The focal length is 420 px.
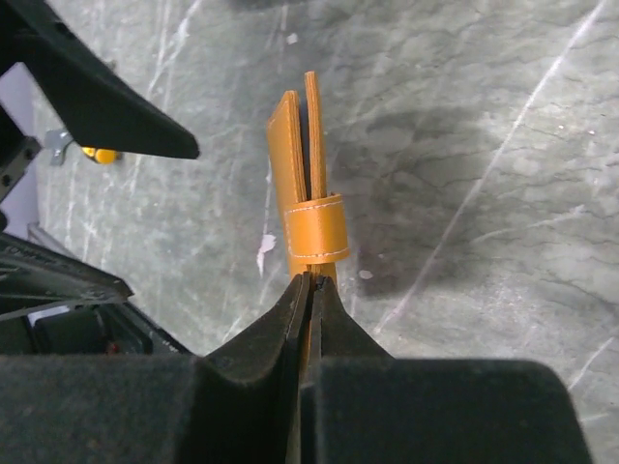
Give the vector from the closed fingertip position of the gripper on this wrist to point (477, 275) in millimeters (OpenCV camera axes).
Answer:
(74, 2, 36)

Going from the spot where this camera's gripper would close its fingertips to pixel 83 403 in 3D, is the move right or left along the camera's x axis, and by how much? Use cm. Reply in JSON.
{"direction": "left", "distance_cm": 1.8}

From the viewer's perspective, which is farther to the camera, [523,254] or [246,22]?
[246,22]

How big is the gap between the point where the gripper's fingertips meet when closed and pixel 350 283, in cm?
9.1

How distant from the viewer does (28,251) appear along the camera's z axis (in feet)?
0.527

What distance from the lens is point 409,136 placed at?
200 millimetres

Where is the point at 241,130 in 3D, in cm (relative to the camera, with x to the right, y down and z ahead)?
(-4.6, -6.9, 28.7)

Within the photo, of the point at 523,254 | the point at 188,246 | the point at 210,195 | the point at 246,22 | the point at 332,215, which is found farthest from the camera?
the point at 188,246

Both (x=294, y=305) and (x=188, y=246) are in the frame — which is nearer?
(x=294, y=305)

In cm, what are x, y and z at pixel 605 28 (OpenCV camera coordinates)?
(10.4, -7.2, 14.1)

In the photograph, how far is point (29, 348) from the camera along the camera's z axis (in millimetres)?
408

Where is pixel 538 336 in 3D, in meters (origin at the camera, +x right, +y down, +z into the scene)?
(0.095, 0.044, 0.170)

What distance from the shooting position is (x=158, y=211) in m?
0.383

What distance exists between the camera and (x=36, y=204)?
66.9 centimetres

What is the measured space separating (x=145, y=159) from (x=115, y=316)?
7.25 inches

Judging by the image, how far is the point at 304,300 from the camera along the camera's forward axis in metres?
0.115

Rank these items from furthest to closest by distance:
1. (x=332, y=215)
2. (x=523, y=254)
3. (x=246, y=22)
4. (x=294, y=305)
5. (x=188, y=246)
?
(x=188, y=246)
(x=246, y=22)
(x=523, y=254)
(x=332, y=215)
(x=294, y=305)

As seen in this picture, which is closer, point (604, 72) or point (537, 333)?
point (604, 72)

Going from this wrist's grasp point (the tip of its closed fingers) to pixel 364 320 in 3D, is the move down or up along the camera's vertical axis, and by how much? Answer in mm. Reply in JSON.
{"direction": "down", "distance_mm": 31}

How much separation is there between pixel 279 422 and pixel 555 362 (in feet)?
0.505

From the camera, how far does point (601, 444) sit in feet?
0.522

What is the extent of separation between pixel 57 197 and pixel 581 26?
24.02 inches

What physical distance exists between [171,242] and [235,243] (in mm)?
94

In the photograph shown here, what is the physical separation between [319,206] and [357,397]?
0.110m

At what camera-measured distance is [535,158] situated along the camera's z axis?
0.532 ft

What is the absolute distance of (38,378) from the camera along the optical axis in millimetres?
33

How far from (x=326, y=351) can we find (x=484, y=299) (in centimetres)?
12.8
